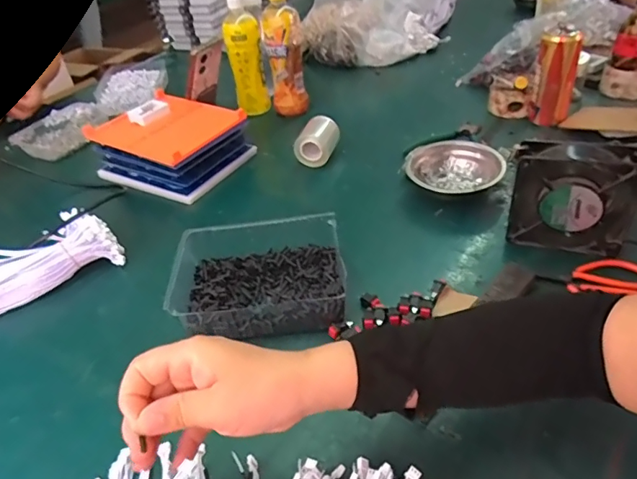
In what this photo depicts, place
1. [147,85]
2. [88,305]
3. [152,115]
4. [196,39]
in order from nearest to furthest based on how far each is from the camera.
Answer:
[88,305]
[152,115]
[147,85]
[196,39]

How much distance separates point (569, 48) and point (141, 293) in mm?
692

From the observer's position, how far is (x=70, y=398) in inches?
18.45

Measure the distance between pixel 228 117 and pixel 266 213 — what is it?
0.19 m

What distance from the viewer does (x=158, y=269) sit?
606mm

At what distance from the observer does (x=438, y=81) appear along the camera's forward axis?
1.04m

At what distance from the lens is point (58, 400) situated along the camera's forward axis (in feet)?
1.53

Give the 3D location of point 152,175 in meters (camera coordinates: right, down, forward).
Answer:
(-0.253, -0.097, 0.740)

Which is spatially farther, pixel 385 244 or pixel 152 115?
pixel 152 115

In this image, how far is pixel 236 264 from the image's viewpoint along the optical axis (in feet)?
1.88

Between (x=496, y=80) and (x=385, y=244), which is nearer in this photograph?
(x=385, y=244)

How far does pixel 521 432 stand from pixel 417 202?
0.34 meters

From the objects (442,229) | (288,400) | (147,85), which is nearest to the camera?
(288,400)

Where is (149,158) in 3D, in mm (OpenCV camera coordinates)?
(-243, -117, 699)

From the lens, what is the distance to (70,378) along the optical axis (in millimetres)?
488

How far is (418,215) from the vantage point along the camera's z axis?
654mm

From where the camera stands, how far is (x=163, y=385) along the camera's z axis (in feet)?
1.04

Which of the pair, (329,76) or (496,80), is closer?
(496,80)

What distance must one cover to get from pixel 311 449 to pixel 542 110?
0.67m

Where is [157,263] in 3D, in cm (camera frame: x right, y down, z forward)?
(-20.4, 3.1, 61.7)

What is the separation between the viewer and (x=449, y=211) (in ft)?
2.16

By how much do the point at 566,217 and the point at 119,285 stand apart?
527 millimetres

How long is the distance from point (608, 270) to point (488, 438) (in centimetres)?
25.2
